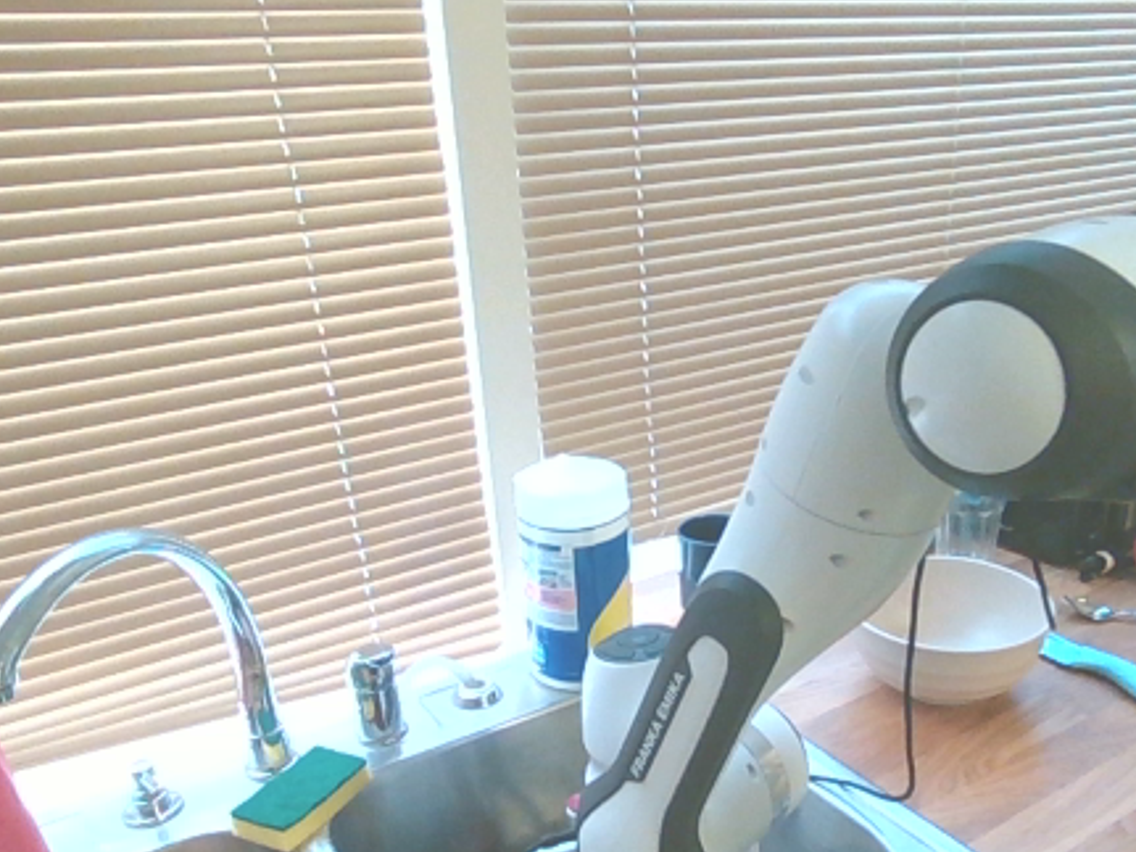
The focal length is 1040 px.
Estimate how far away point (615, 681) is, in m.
0.74
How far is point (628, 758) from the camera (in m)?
0.64
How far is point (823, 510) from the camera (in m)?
0.55
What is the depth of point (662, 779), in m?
0.62
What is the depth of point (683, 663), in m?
0.59
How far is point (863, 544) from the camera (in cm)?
55.4
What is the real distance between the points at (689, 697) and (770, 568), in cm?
9.0
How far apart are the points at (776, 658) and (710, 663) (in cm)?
3.8
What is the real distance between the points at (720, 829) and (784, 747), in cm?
8.7
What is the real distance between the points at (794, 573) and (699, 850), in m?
0.19
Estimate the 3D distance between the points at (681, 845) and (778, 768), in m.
0.11
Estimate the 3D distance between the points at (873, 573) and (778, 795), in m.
0.21
